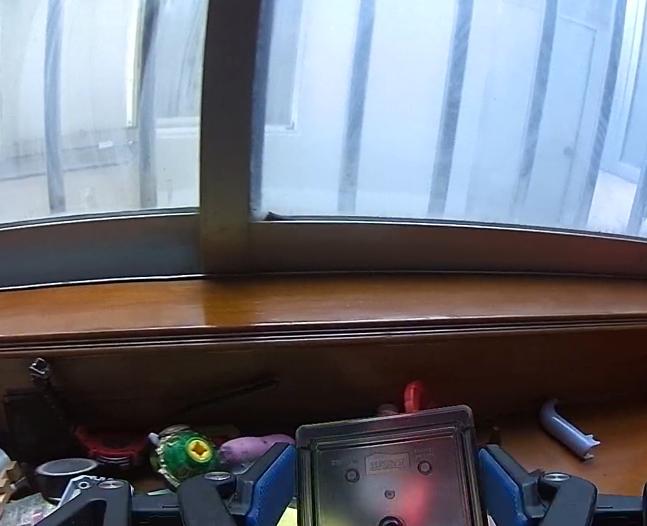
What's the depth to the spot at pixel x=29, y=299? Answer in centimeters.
37.8

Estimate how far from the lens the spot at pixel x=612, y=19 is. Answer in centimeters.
52.3

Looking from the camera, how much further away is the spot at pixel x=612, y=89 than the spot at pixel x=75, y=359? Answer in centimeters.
24.4

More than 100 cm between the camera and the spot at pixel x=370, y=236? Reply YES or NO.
NO

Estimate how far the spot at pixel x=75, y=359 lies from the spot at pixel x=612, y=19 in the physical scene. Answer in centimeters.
72.4

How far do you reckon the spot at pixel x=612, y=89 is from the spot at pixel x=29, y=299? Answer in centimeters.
73.2

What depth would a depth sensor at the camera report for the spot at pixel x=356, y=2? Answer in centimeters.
49.0

